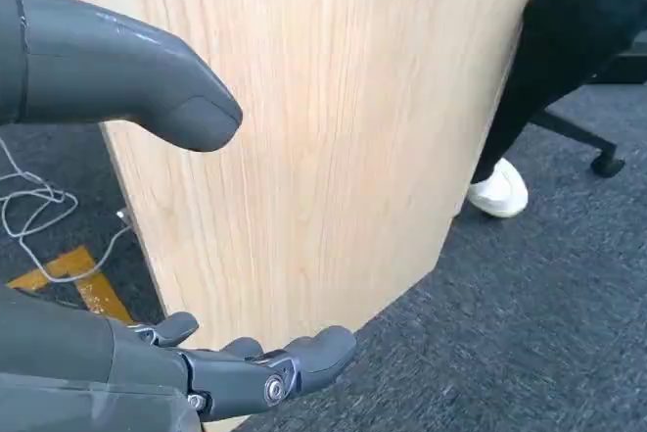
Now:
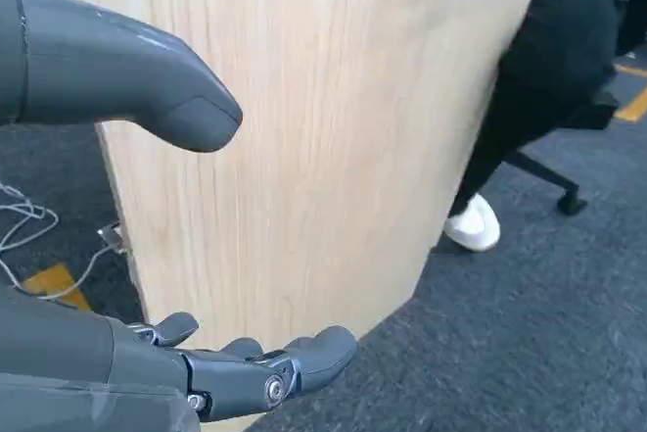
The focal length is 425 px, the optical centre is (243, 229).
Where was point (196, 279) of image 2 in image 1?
[207, 256]
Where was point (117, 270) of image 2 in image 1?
[137, 251]
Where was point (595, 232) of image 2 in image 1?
[633, 194]
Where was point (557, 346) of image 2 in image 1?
[589, 313]
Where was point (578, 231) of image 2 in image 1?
[615, 193]
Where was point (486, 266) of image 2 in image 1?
[514, 233]
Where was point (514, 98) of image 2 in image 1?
[540, 53]
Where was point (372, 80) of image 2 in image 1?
[382, 41]
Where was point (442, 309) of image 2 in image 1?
[467, 278]
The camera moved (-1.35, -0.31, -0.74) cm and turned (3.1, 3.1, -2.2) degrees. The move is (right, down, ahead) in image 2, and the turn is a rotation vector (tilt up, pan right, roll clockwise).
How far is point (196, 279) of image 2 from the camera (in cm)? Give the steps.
Same point in image 1: (207, 256)
Lens distortion: small
With the camera's turn undone = (207, 256) rotated by (-3.1, -3.1, 2.2) degrees = (182, 278)
Disparity in x = 182 - 196 = -14 px
Pixels from centre = 182 - 243 = -61 px
Depth = (focal length × move right - pixels from centre × move ahead) / disparity = (425 × (-1.35) - (-61) × (-0.74)) / (-14) = (-573.75 - 45.14) / (-14) = -618.89 / (-14) = 44.2 cm
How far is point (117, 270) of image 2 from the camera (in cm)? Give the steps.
Same point in image 1: (137, 251)
Lens distortion: small
With the camera's turn undone = (137, 251) rotated by (-3.1, -3.1, 2.2) degrees = (110, 270)
Disparity in x = 110 - 117 = -7 px, too small to triangulate
Depth by eye ≈ 107.8 cm
